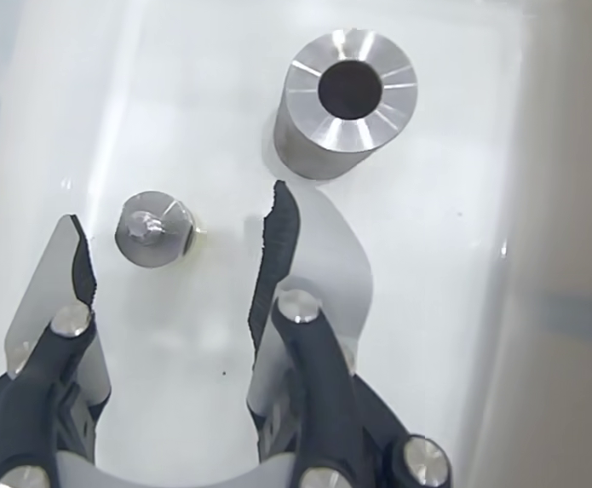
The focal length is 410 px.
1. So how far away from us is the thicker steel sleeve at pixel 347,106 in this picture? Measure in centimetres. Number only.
12.5
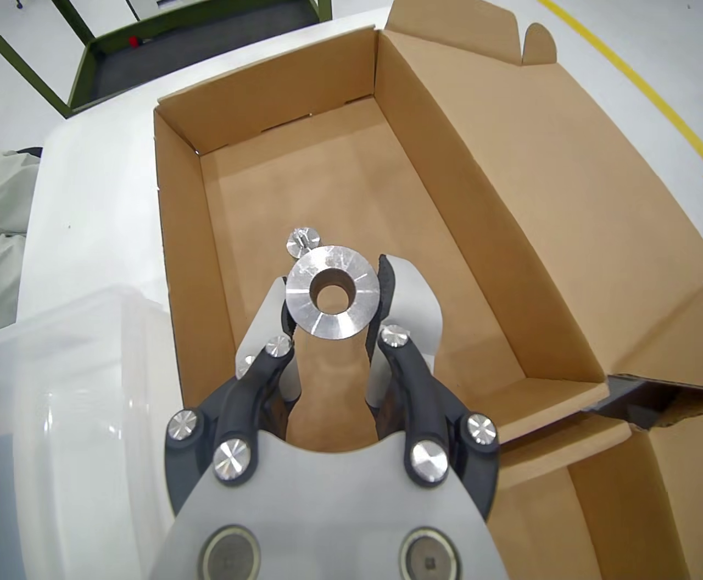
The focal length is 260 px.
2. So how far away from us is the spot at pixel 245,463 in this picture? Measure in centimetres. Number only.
5.5
